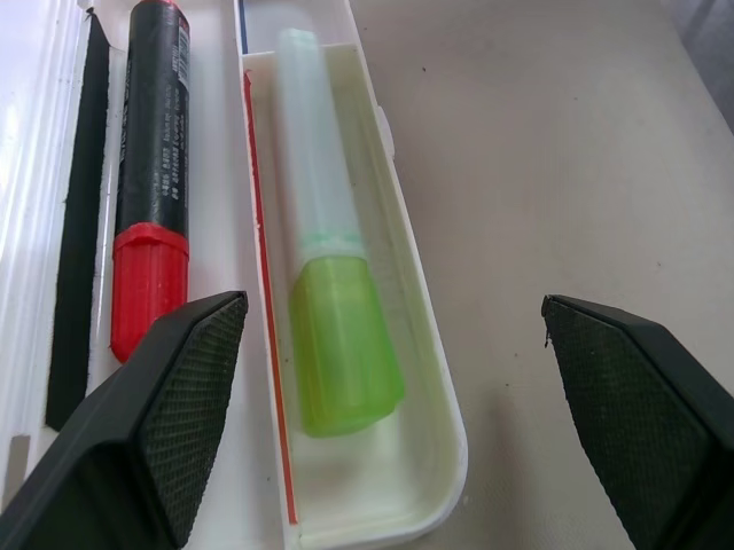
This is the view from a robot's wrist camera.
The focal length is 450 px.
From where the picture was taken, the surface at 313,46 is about 0.146 m away.
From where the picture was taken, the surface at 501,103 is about 0.159 m away.
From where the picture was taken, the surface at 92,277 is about 0.115 m away.
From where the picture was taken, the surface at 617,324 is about 0.074 m away.
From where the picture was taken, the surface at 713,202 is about 0.142 m away.
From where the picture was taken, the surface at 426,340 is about 0.113 m away.
